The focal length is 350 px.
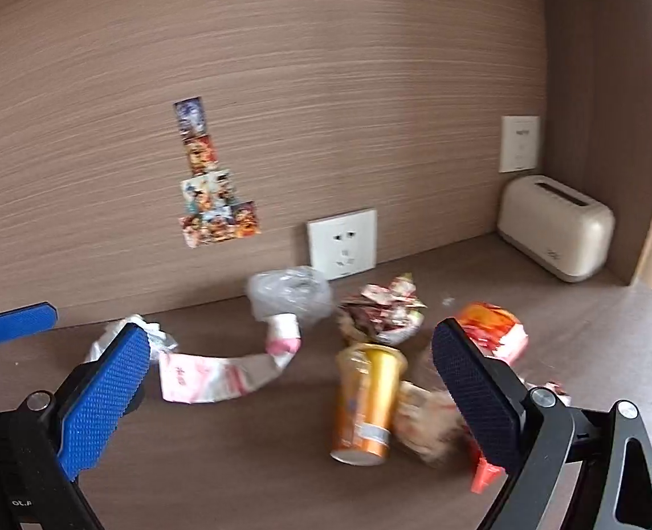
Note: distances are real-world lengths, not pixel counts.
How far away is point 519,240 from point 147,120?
49.7 centimetres

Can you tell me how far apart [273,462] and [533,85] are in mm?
571

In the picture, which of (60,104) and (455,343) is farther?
(60,104)

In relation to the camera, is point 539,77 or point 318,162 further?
point 539,77

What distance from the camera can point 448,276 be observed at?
43.4cm

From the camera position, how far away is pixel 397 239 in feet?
1.505

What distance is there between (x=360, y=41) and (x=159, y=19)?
0.208m

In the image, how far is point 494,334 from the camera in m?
0.281

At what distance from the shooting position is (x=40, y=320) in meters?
0.165

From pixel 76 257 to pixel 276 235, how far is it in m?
0.243

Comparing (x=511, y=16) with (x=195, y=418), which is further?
(x=511, y=16)

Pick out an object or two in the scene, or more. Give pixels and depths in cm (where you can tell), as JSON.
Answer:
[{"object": "wall socket", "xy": [342, 244], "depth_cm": 42.3}, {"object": "orange snack wrapper", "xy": [490, 329], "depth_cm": 28.6}, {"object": "pink-and-white plastic bag", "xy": [223, 372], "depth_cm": 31.8}, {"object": "crumpled paper wad", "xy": [379, 312], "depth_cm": 32.2}, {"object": "clear crumpled bag", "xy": [289, 292]}, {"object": "cream toaster", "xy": [555, 229], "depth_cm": 38.5}]

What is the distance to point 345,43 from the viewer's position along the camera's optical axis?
311mm

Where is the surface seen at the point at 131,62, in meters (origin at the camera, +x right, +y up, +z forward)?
(-0.182, 0.190, 0.253)

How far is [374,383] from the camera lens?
0.253 metres

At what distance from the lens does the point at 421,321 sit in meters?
0.370

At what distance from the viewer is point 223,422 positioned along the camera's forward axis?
0.274 m

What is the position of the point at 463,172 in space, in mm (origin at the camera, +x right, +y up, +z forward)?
(189, 121, 440)
